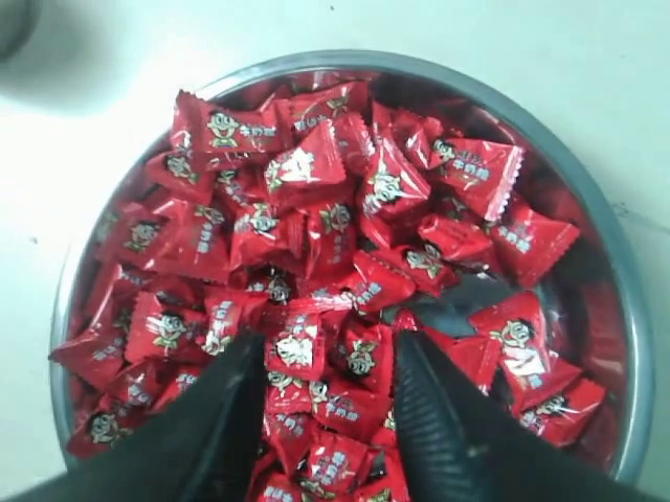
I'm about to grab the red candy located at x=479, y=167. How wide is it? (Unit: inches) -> 1.1
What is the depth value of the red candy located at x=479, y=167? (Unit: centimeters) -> 20.4
